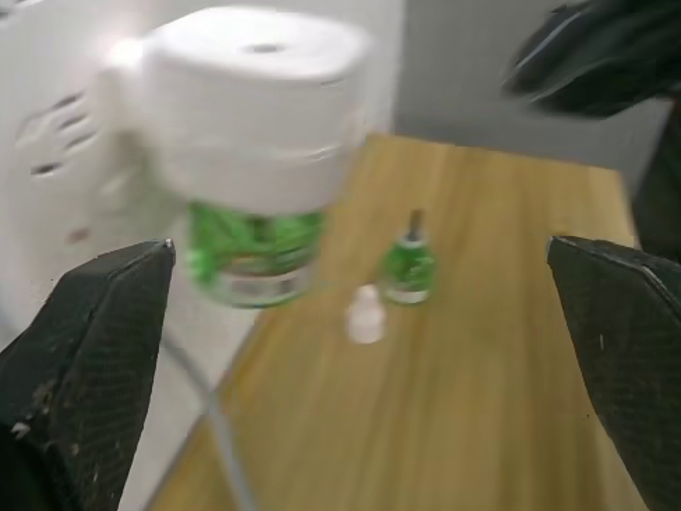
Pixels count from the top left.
Question: Tell me how long the small white cap is, end to end. Measure in millimeters.
Answer: 42

Question: Estimate the small white cap's real width, not how big it looks in the image. Measure in millimeters.
Answer: 28

